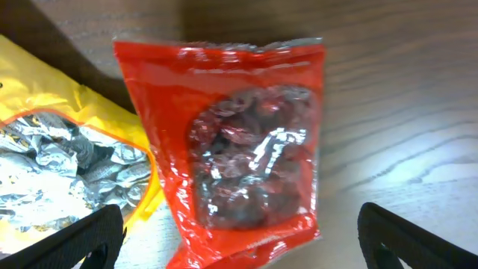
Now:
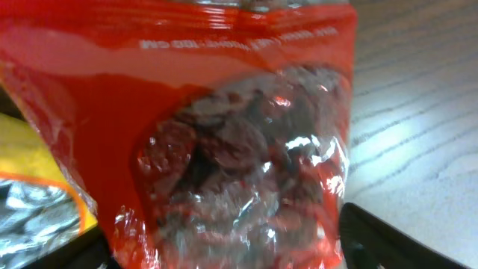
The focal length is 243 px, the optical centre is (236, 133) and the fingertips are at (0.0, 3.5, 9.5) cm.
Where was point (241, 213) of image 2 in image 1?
[243, 175]
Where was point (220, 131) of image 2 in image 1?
[232, 120]
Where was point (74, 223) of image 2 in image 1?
[146, 176]
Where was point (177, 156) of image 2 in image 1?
[208, 133]
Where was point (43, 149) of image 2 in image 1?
[138, 126]
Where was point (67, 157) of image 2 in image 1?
[152, 128]
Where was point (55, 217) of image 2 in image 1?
[136, 170]
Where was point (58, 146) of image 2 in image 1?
[148, 121]
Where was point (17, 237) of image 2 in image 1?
[111, 182]
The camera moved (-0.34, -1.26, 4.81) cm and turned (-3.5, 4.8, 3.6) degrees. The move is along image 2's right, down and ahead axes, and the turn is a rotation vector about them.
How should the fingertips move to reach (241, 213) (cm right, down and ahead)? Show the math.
Same point in image 1: (243, 175)
Lens distortion: small
With the camera's turn undone = (243, 175) rotated by (3.5, -4.8, -3.6) degrees = (225, 160)
Disparity in y = 160 − 213 = -53 px
Pixels from centre = 160 − 133 = 27 px
Depth = (focal length × move down − pixels from centre × move ahead) / disparity = (243 × (-1.26) − 27 × 4.81) / (-53) = (-306.18 − 129.87) / (-53) = -436.05 / (-53) = 8.2 cm
Right of the camera = (x − centre x) × depth / focal length = (241 − 236) × 8.2 / 243 = 0.2 cm
Down from the camera = (y − centre y) × depth / focal length = (213 − 133) × 8.2 / 243 = 2.7 cm
From the fingertips = (right, down, depth) − fingertips = (0.2, 2.7, 8.2) − (0.0, 3.5, 9.5) = (0.2, -0.8, -1.3) cm
Is that point where the fingertips would close? maybe
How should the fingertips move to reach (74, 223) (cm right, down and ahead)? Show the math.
Same point in image 1: (146, 176)
Lens distortion: small
With the camera's turn undone = (146, 176) rotated by (3.5, -4.8, -3.6) degrees = (126, 168)
Disparity in y = 168 − 223 = -55 px
Pixels from centre = 168 − 133 = 35 px
Depth = (focal length × move down − pixels from centre × move ahead) / disparity = (243 × (-1.26) − 35 × 4.81) / (-55) = (-306.18 − 168.35) / (-55) = -474.53 / (-55) = 8.6 cm
Right of the camera = (x − centre x) × depth / focal length = (74 − 236) × 8.6 / 243 = -5.7 cm
Down from the camera = (y − centre y) × depth / focal length = (223 − 133) × 8.6 / 243 = 3.2 cm
From the fingertips = (right, down, depth) − fingertips = (-5.7, 3.2, 8.6) − (0.0, 3.5, 9.5) = (-5.7, -0.3, -0.9) cm
Is that point where the fingertips would close? no
